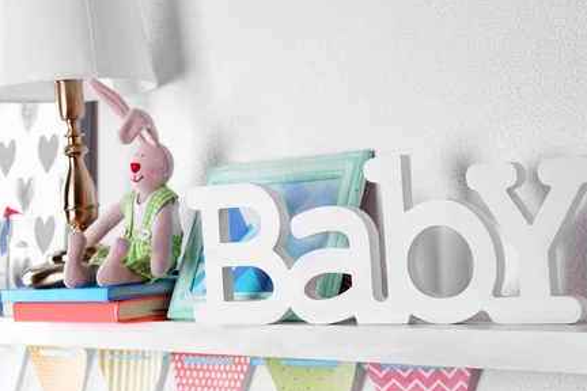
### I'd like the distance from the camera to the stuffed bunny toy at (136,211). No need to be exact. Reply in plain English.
The depth of the stuffed bunny toy at (136,211) is 170 cm.

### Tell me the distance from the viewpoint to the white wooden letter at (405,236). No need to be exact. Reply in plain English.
Relative to the camera, the white wooden letter at (405,236) sits at a depth of 149 cm.

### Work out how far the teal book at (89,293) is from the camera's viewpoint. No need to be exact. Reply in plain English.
The estimated depth of the teal book at (89,293) from the camera is 166 cm.

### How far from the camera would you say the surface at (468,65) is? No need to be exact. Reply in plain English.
Relative to the camera, the surface at (468,65) sits at a depth of 154 cm.

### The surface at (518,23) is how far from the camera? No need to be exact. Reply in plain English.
From the look of it, the surface at (518,23) is 151 cm from the camera.

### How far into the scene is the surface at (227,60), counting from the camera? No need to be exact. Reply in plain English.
From the lens, the surface at (227,60) is about 173 cm away.

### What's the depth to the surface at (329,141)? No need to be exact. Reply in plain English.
Looking through the camera, the surface at (329,141) is about 164 cm away.

